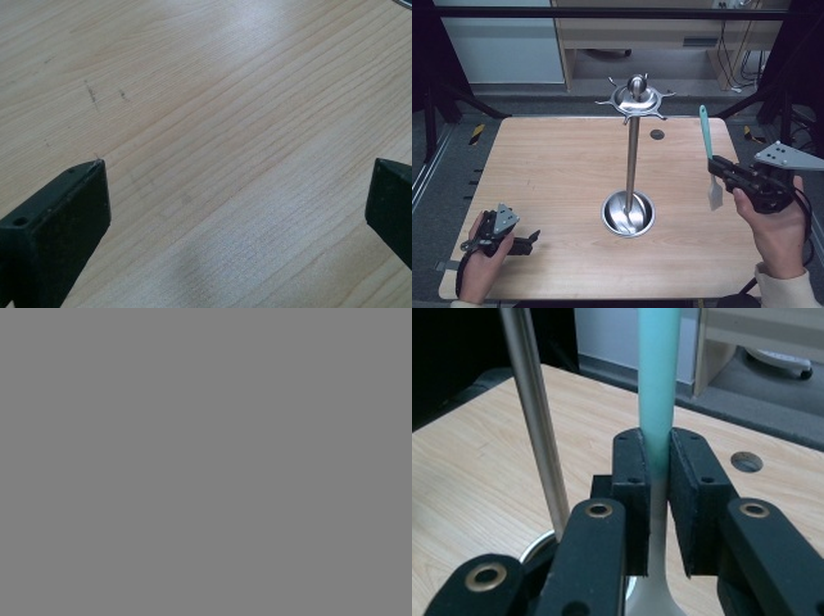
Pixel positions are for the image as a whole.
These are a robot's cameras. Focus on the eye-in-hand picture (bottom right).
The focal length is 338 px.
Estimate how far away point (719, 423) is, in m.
0.62
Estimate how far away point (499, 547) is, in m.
0.43
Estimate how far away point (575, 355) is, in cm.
186.1
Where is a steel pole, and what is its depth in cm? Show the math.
Pixel: (524, 381)
Opposite edges: (520, 396), (544, 390)
Apparent size = √((544 − 520)² + (396 − 390)²) = 25 px
Actual size ≈ 1.7 cm
Depth = focal length × actual size / apparent size = 338 × 1.7 / 25 = 23.0 cm
